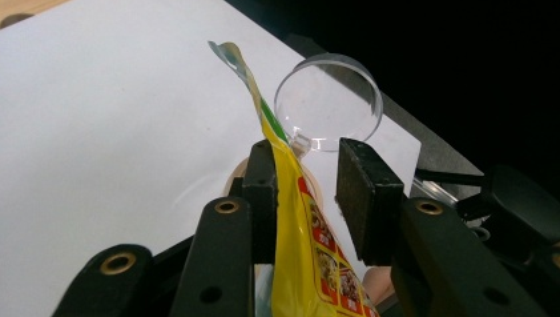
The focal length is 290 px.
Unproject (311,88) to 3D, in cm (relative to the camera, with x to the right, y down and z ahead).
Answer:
(2.4, -5.2, 21.4)

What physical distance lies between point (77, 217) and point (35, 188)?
4.4 cm

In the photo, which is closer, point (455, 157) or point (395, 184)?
point (395, 184)

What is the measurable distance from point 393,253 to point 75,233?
0.870 feet

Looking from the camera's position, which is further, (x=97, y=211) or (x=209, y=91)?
(x=209, y=91)

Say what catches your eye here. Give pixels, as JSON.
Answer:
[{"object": "clear round plastic lid", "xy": [327, 101]}]

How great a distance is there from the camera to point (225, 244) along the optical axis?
0.203 feet

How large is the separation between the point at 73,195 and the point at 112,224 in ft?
0.141

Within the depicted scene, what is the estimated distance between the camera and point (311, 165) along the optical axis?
370 mm

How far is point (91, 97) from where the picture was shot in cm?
30.3

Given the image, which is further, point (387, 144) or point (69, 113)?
point (387, 144)

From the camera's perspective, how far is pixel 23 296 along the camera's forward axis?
21.5 centimetres

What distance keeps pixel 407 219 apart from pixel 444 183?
152.3 cm

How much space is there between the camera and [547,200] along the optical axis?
0.376 m

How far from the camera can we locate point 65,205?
25.1 centimetres

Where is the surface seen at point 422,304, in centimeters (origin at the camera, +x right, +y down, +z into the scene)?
(3.3, 3.4, 6.6)

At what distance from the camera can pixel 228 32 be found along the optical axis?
1.394 ft

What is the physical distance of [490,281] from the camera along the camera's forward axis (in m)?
0.053
